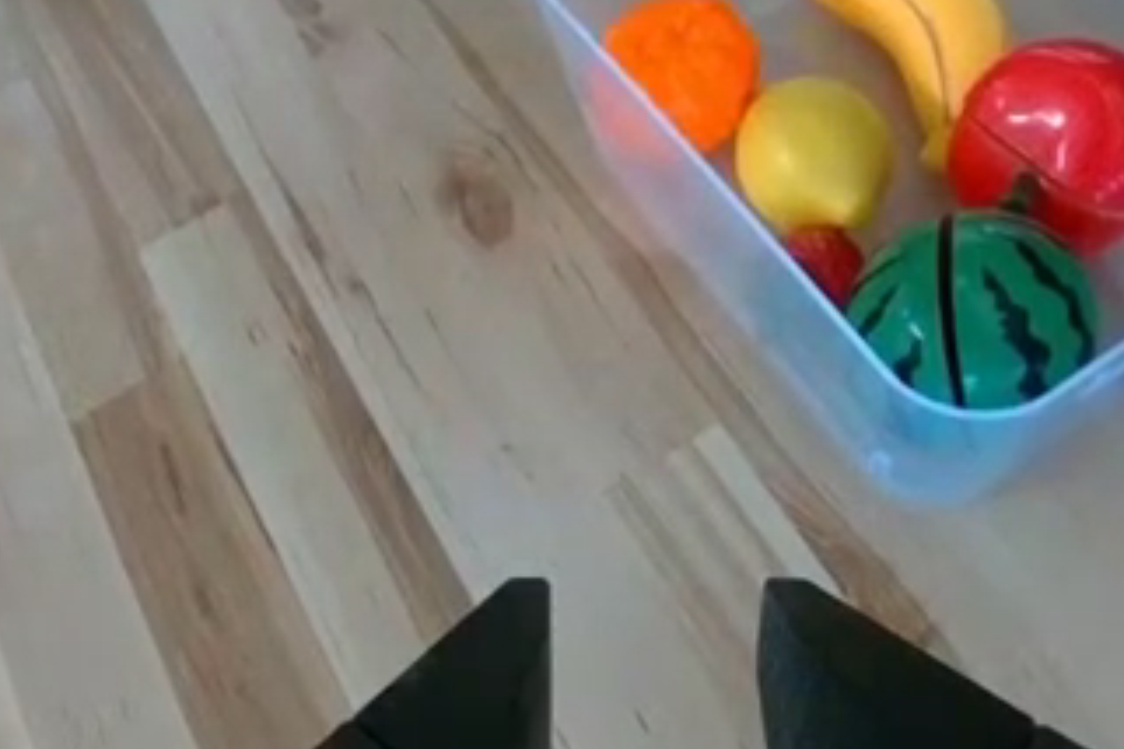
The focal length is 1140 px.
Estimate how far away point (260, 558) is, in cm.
33.5
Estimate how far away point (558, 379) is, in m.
0.343
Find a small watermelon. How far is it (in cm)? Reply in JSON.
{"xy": [978, 316], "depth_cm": 27.7}
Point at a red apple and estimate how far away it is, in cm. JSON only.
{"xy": [1066, 141], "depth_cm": 29.7}
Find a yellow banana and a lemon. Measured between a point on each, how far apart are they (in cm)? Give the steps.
Yellow banana: at (908, 5), depth ≈ 33.0 cm
Lemon: at (814, 145), depth ≈ 31.3 cm
Gap across the image ≈ 5.5 cm
Depth gap = 33.0 - 31.3 = 1.7 cm
Distance = √(gap across the image² + depth gap²) = √(5.5² + 1.7²) = 5.8 cm
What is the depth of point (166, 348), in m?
0.371
